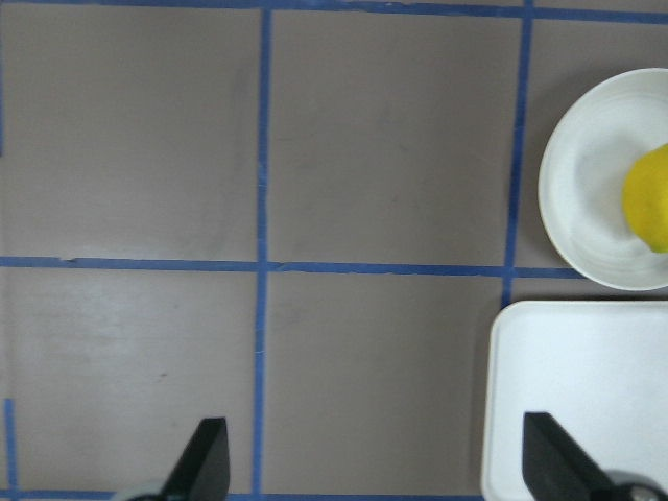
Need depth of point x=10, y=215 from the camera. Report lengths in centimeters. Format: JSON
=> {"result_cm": 45.2}
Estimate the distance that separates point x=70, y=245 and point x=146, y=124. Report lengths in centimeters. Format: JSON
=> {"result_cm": 13.6}
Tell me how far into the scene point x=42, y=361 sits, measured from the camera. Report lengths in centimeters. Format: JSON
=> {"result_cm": 47.1}
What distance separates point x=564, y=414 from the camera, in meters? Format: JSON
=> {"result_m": 0.488}
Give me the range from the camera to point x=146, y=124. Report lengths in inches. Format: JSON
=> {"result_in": 17.5}
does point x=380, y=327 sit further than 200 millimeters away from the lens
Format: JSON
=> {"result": true}
